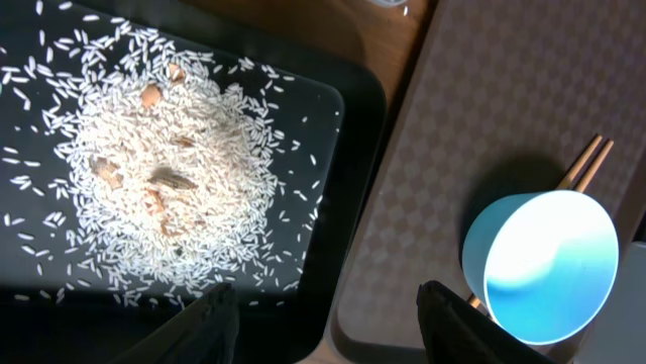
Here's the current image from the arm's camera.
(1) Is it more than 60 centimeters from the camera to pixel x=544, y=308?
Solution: No.
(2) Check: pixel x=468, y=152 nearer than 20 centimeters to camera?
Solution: No.
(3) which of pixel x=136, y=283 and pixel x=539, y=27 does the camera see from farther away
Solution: Pixel x=539, y=27.
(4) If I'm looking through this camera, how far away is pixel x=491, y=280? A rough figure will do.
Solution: 29 centimeters.
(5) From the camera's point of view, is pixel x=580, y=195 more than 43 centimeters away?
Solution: No.
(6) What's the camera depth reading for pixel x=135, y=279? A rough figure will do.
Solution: 20 centimeters.
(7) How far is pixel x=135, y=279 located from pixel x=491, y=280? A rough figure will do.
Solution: 28 centimeters.
